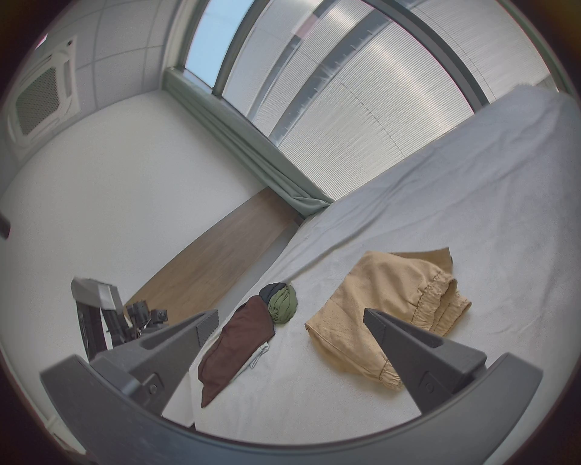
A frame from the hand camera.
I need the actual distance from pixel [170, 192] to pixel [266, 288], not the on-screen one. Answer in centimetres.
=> ~99.9 centimetres
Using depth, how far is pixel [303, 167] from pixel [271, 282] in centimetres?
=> ~93.5 centimetres
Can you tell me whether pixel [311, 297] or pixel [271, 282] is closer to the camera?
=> Pixel [311, 297]
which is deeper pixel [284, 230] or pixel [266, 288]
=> Pixel [284, 230]
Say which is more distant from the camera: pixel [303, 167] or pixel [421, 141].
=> Pixel [303, 167]
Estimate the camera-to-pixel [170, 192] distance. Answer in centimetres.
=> ~96.5 centimetres
